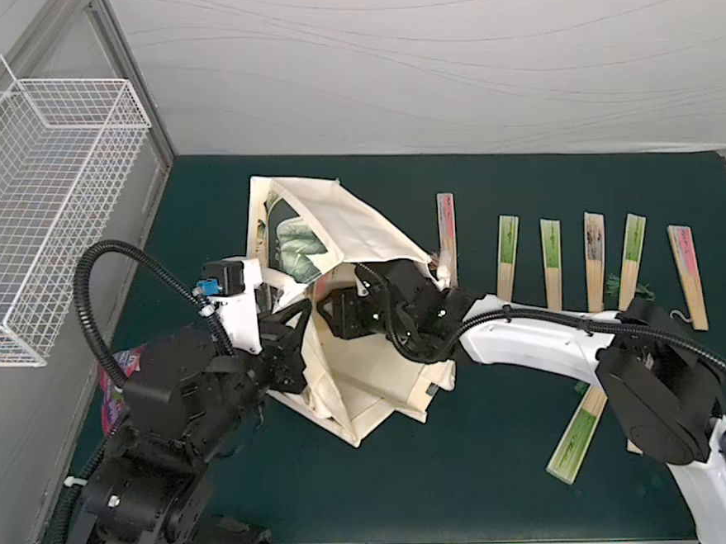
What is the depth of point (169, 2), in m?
0.993
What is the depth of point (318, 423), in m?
0.741
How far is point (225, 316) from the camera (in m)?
0.569
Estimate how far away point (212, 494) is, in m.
0.509
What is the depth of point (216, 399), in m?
0.503
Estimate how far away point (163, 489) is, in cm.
46.9
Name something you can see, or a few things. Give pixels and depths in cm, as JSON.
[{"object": "bamboo folding fan pink tassel", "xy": [592, 224], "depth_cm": 112.4}, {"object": "white wire basket", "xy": [58, 158], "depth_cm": 79.3}]
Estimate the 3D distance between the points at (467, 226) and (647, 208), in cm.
35.3
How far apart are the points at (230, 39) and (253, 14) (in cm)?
6.5
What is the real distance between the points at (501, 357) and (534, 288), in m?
0.420
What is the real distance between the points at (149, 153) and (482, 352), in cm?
89.5
